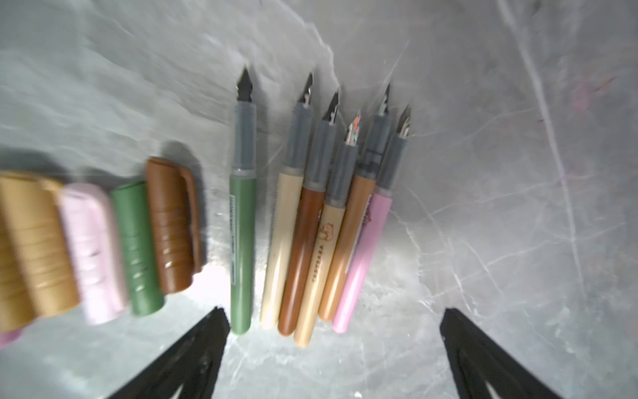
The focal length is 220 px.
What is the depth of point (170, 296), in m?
0.114
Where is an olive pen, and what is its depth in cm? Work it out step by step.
Pixel: (243, 242)
Edges: (240, 334), (244, 67)
Size in pixels = sqrt((244 - 240)**2 + (334 - 67)**2) = 267 px
True size ~ 12.4 cm
Distance = focal length * true size / size in pixels = 220 * 12.4 / 267 = 10.2 cm
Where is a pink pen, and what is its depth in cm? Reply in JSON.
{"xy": [362, 255], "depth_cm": 12.0}
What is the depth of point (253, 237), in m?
0.110
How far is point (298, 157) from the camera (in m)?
0.103
